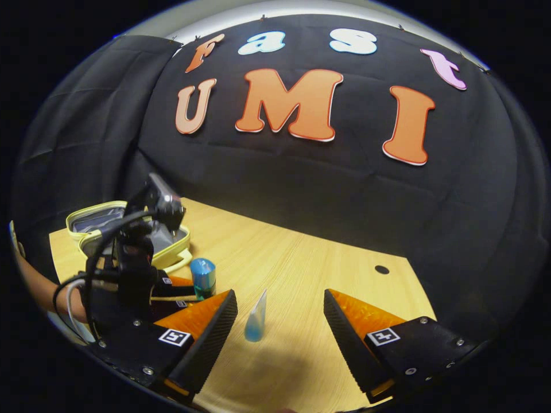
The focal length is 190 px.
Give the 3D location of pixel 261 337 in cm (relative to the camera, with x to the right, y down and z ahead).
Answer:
(-2.7, 25.8, 24.4)

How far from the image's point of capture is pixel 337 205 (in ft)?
1.971

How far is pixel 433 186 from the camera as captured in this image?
43.1cm

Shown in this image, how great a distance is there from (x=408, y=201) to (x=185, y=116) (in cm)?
101.3

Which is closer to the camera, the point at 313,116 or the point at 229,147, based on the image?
the point at 313,116

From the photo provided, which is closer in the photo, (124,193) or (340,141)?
(340,141)

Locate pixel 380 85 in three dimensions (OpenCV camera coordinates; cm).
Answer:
(33.2, -44.7, 39.2)

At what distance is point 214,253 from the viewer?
0.488 meters

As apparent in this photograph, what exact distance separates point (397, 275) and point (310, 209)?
40.3cm

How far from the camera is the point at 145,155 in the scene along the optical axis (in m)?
0.909

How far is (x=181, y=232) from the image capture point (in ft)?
1.502

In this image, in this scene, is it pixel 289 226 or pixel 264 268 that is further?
pixel 289 226

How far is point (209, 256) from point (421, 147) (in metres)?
0.737

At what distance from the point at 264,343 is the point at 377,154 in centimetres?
61.3

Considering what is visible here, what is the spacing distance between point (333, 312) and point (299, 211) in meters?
0.561

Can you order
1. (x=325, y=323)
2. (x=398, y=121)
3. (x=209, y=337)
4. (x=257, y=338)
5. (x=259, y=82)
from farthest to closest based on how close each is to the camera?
1. (x=259, y=82)
2. (x=398, y=121)
3. (x=325, y=323)
4. (x=257, y=338)
5. (x=209, y=337)

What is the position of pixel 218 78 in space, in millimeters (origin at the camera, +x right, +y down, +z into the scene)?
(-253, -641, 592)

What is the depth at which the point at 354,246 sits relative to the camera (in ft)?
2.080

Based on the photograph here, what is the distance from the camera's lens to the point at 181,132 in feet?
2.438

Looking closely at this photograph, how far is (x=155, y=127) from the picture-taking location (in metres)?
0.811

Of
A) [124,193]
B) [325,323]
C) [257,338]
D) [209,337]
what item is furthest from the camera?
[124,193]

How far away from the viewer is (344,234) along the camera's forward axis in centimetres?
63.3

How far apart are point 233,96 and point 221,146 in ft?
0.804
